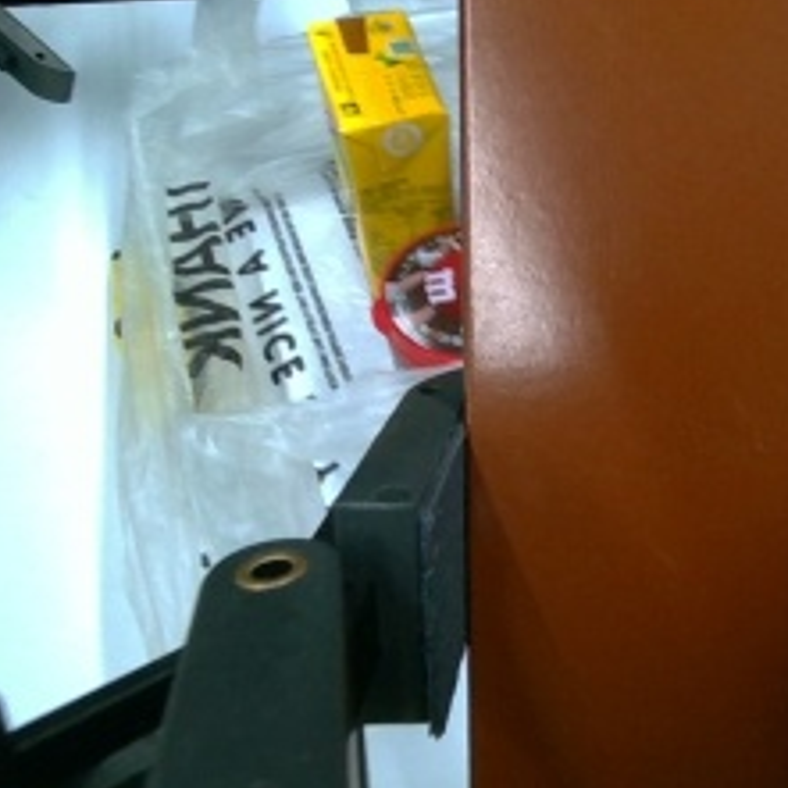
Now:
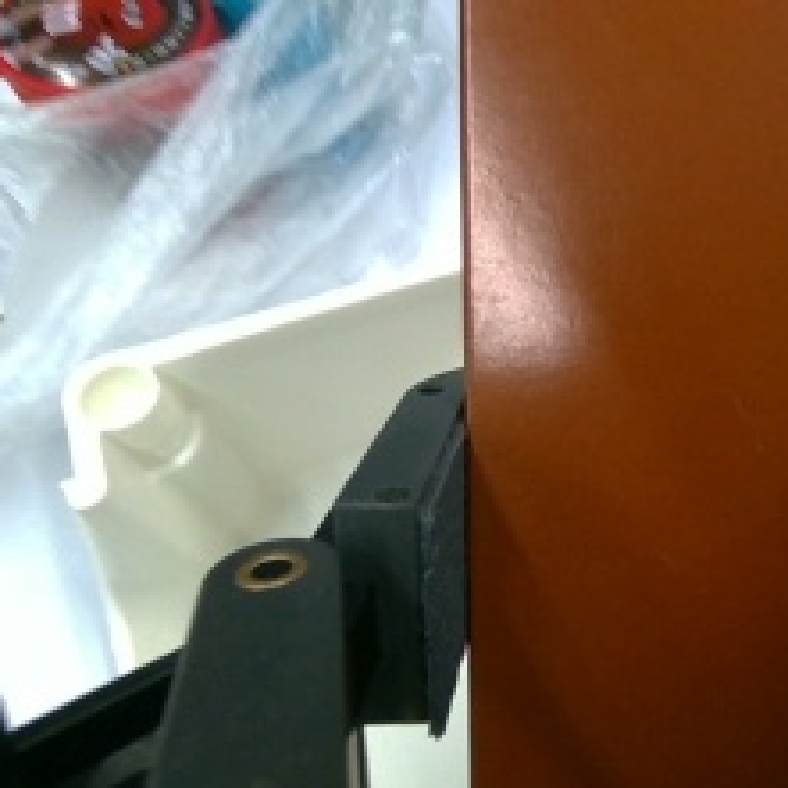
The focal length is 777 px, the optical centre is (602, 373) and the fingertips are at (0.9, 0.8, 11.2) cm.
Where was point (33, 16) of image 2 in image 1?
[417, 283]
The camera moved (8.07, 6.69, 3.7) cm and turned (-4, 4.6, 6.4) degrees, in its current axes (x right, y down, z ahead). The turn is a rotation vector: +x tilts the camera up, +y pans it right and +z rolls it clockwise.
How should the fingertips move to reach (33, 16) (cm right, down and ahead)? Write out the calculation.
Match in image 1: (417, 283)
Lens distortion: small
Without the rotation = (417, 283) rotated by (4, -4.6, -6.4) degrees = (335, 250)
Parallax in x = 335 - 33 = 302 px
Pixels from centre = 335 - 602 = -267 px
Depth = (focal length * move right - pixels from centre * move ahead) / parallax = (777 * 8.07 - (-267) * 3.7) / 302 = (6270.39 - (-987.9)) / 302 = 7258.29 / 302 = 24.0 cm
Right of the camera ≈ -17.8 cm
Down from the camera ≈ -11.2 cm
From the fingertips = (right, down, depth) - fingertips = (-17.8, -11.2, 24.0) - (0.9, 0.8, 11.2) = (-18.7, -12.0, 12.8) cm
If I closed now, would that point be between the fingertips? no
